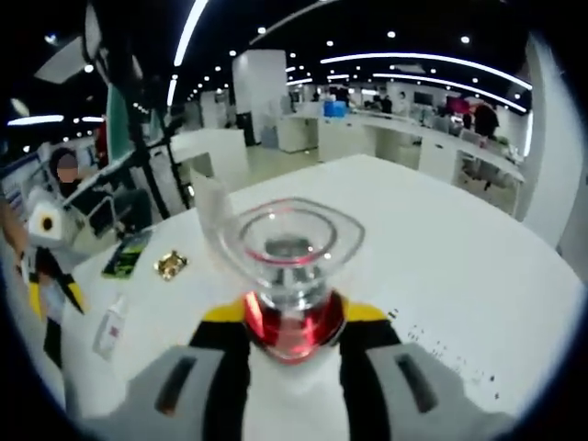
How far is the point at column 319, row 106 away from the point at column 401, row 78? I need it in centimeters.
343 cm.
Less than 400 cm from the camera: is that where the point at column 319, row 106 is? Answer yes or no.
Yes.
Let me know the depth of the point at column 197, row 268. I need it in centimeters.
29 cm.
